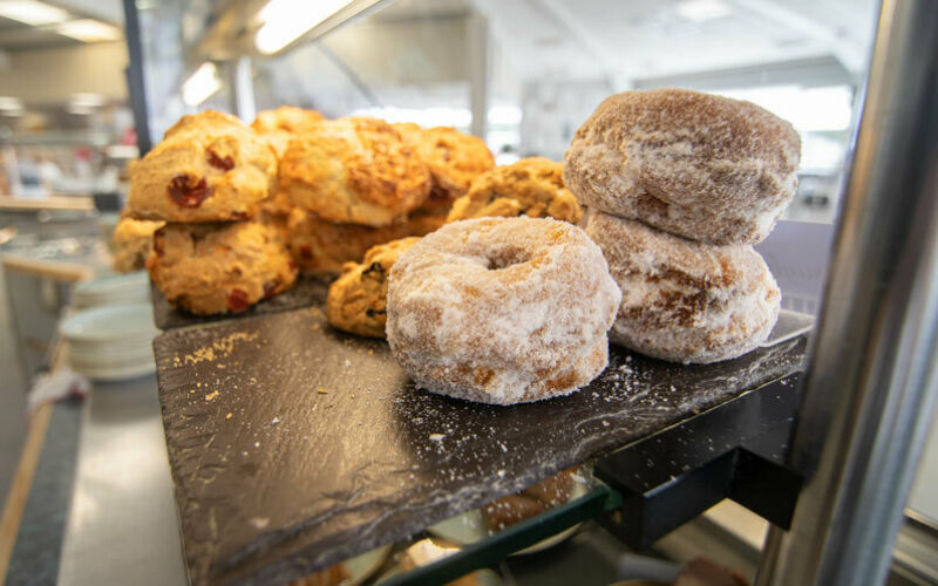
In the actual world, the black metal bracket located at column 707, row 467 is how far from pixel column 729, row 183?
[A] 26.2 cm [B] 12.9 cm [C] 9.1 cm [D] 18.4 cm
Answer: [B]
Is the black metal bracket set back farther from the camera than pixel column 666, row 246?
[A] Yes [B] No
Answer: [B]
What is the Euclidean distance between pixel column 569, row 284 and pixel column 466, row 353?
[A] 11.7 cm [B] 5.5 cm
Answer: [B]
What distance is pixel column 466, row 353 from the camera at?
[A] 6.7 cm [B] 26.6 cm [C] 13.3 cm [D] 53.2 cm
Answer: [B]
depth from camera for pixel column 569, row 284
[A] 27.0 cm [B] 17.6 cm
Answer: [A]
